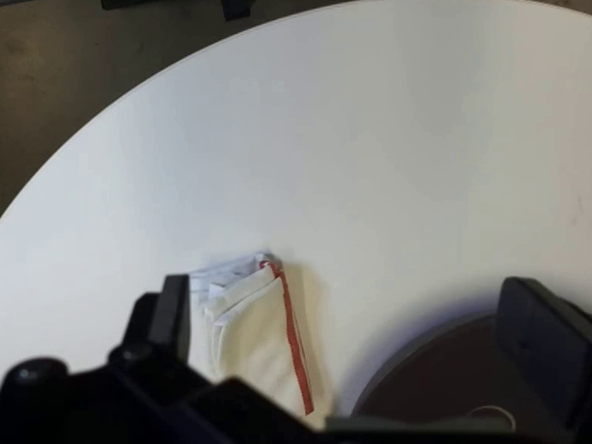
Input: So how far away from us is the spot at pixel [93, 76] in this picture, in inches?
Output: 50.9
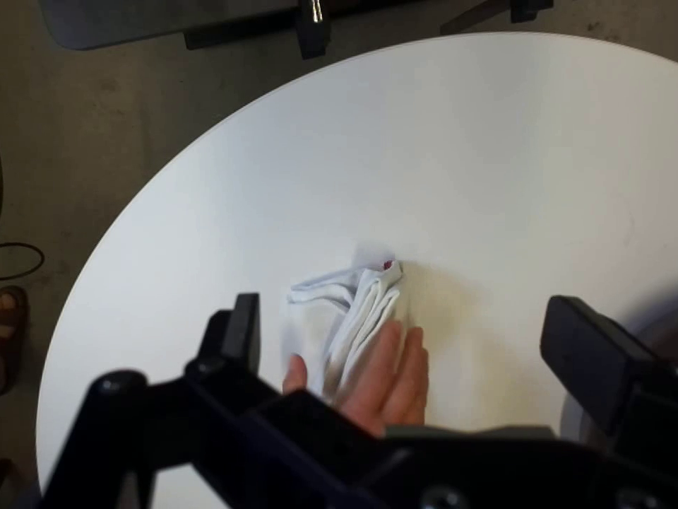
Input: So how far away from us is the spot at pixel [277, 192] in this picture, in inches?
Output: 18.8
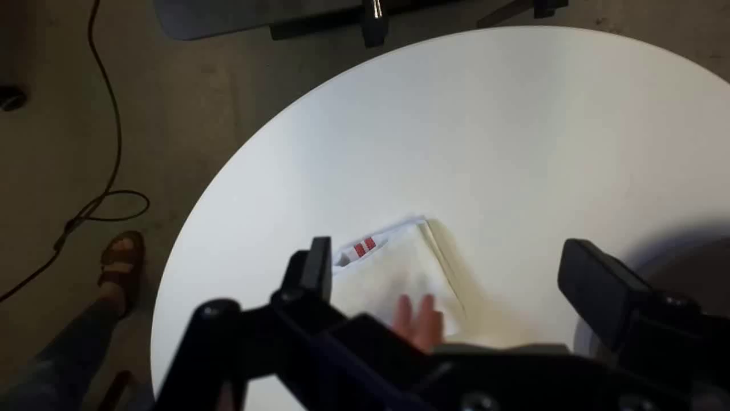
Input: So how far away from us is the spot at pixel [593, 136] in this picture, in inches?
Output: 18.8
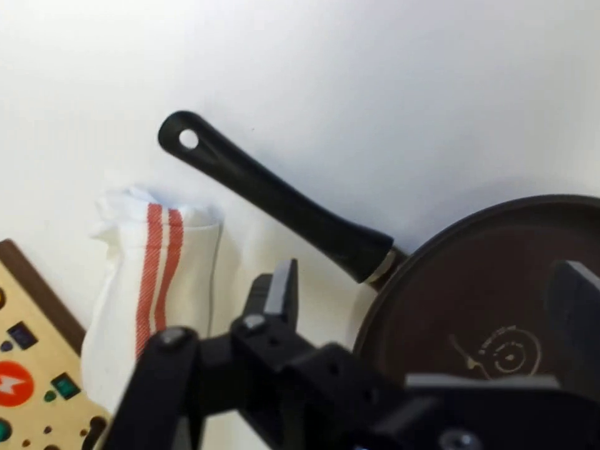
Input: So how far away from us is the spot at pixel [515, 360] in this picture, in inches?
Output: 16.1
